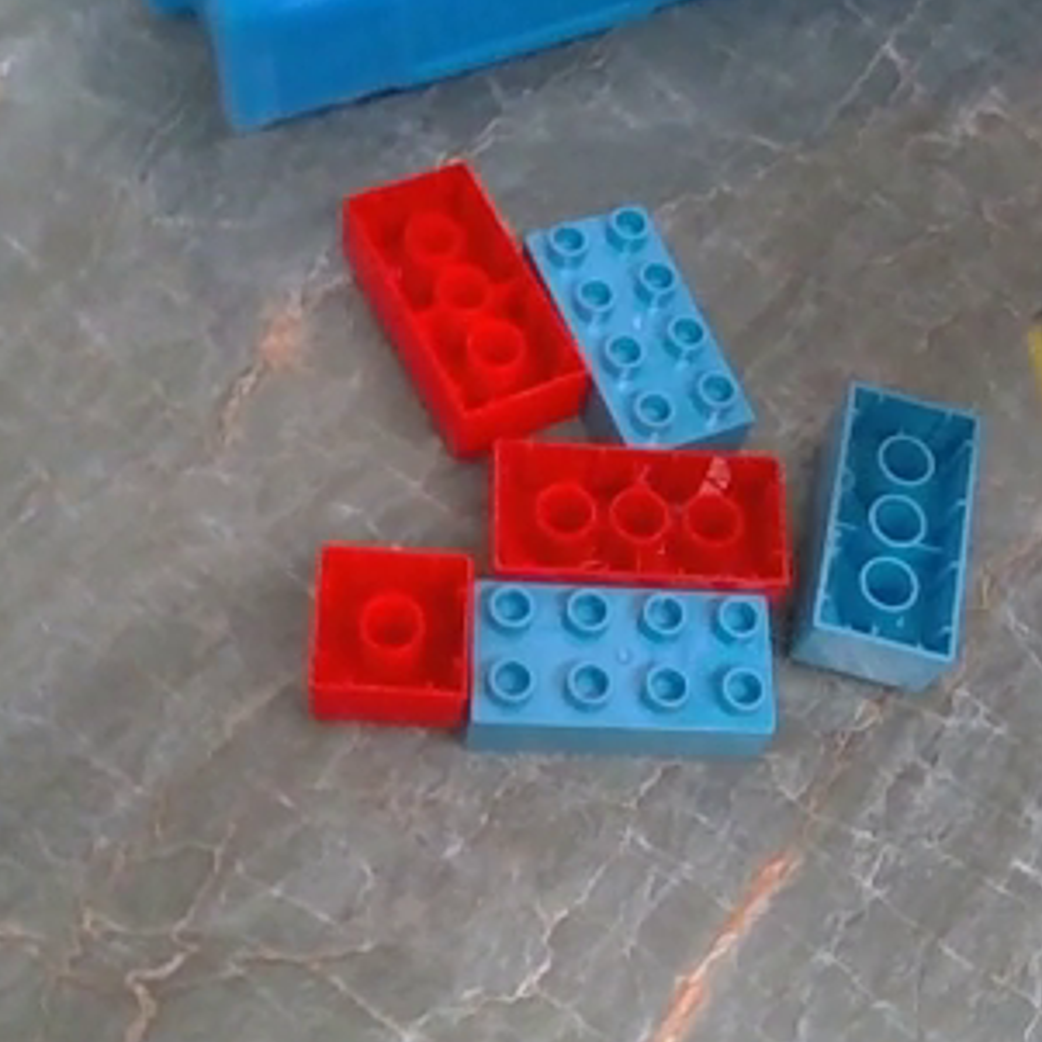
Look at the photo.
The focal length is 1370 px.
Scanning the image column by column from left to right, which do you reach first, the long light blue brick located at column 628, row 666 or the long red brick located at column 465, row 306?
the long red brick
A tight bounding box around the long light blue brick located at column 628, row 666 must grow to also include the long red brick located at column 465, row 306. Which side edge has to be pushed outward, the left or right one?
left
